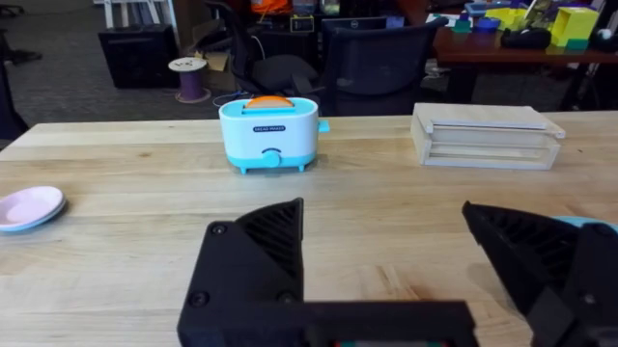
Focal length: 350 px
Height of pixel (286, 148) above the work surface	0.04 metres
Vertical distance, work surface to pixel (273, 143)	0.05 metres
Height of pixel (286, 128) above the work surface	0.07 metres
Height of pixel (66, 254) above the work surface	0.00 metres
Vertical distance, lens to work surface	0.30 metres
